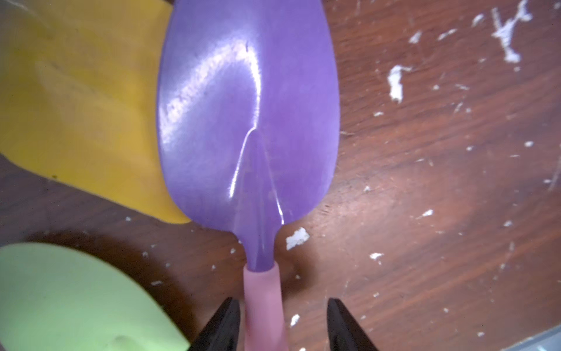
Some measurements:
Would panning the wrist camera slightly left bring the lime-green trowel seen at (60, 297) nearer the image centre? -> yes
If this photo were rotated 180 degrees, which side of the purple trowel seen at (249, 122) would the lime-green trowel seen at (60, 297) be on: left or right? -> right
